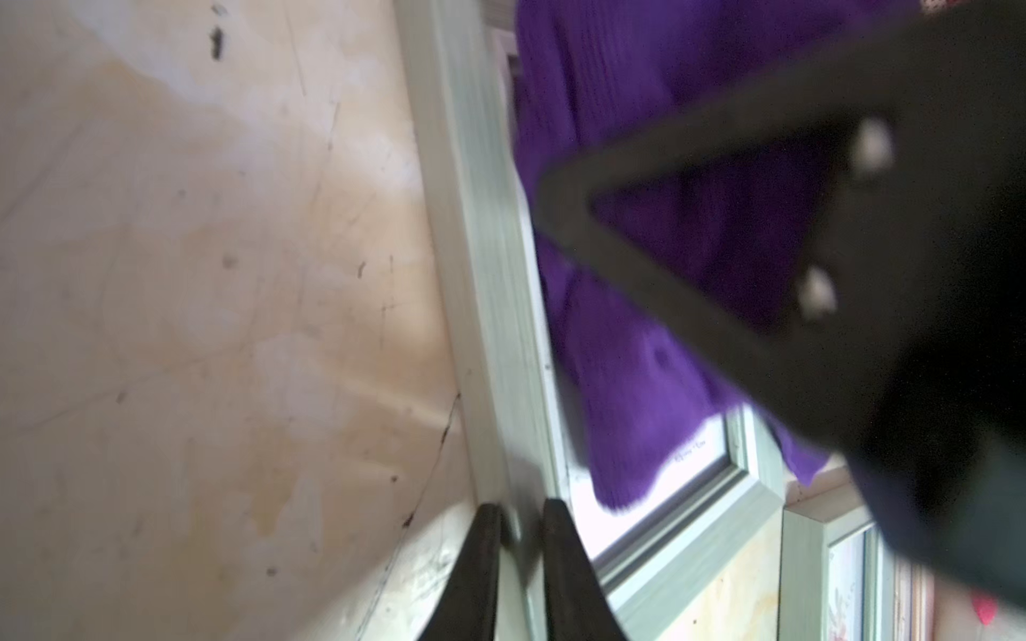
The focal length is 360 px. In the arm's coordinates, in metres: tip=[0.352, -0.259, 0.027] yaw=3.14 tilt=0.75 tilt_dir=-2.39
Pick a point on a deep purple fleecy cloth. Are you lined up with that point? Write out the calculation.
Deep purple fleecy cloth: pixel (618, 61)
Going straight down, the gripper lands at: (516, 519)
Gap right in the picture ≈ 0.007 m
Gap up in the picture ≈ 0.102 m
Picture right, in the arm's axes = (cos(yaw), sin(yaw)) = (cos(3.14), sin(3.14)) = (-1.000, 0.002)
Picture up, in the arm's axes = (-sin(yaw), cos(yaw)) = (-0.002, -1.000)
Move = gap right · picture right + gap up · picture up = 0.007 · (-1.000, 0.002) + 0.102 · (-0.002, -1.000) = (-0.007, -0.102) m
Target = tip + move = (0.352, -0.259) + (-0.007, -0.102) = (0.345, -0.361) m
Length of the move = √((-0.007)² + (-0.102)²) = 0.102 m
Lined up (within 0.02 m)? 0.102 ≥ 0.02, so no
